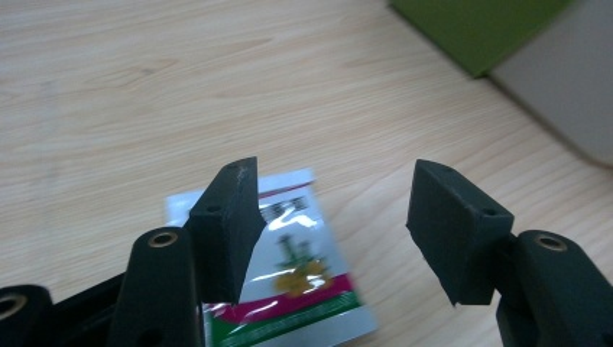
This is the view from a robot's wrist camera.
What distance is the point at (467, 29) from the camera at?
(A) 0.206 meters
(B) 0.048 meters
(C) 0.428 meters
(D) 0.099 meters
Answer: A
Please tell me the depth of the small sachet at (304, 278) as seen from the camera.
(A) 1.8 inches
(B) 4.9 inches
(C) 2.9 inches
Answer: B
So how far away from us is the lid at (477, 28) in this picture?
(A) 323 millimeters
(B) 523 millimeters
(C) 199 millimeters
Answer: C
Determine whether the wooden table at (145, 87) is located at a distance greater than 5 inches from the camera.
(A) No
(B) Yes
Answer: B
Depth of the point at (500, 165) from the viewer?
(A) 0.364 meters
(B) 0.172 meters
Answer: B
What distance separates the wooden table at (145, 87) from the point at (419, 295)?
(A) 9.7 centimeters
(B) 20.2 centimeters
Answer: B
